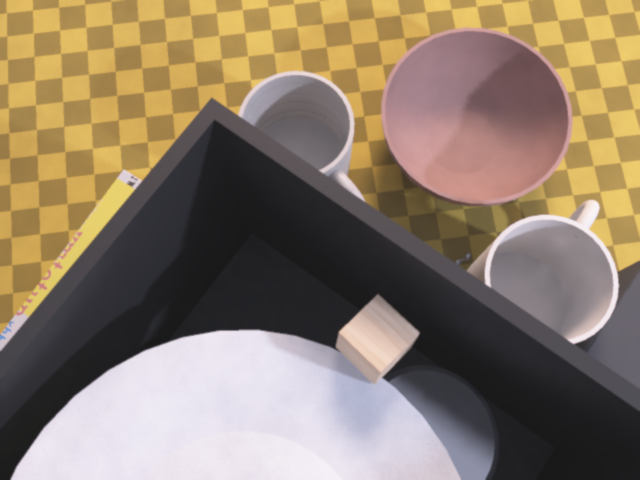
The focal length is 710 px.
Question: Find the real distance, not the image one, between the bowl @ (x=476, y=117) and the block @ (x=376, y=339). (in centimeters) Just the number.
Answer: 29.4

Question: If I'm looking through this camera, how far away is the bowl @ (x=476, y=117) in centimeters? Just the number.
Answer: 59.6

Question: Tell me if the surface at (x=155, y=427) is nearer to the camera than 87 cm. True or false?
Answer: true

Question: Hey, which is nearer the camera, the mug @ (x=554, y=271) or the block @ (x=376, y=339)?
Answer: block

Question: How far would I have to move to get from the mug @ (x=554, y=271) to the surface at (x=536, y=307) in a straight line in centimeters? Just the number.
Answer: 3.2

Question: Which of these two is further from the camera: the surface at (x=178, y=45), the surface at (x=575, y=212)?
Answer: surface at (x=178, y=45)

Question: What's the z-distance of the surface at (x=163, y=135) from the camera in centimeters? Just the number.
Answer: 59.5

